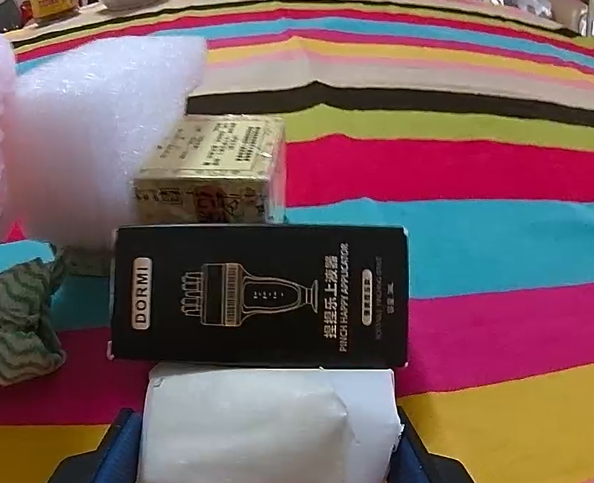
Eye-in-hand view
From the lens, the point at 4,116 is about 113 millimeters away.
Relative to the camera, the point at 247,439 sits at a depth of 101 millimeters.
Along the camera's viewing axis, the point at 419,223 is 209 millimeters out.
